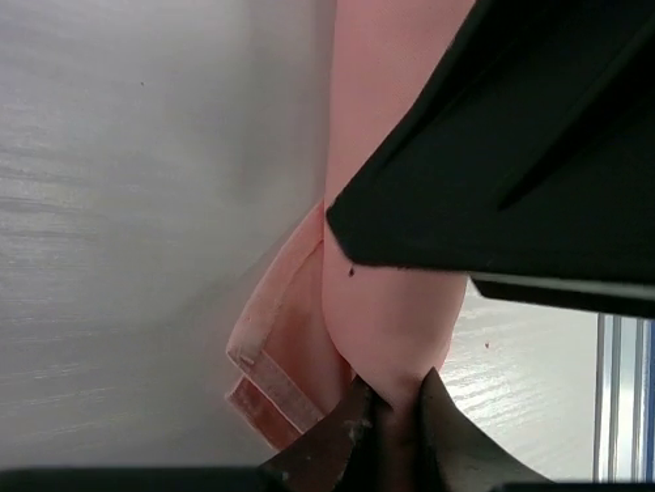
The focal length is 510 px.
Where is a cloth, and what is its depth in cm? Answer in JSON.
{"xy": [327, 319], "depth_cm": 13.2}
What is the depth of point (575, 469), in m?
0.248
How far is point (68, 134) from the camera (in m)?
0.099
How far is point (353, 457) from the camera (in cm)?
8.6
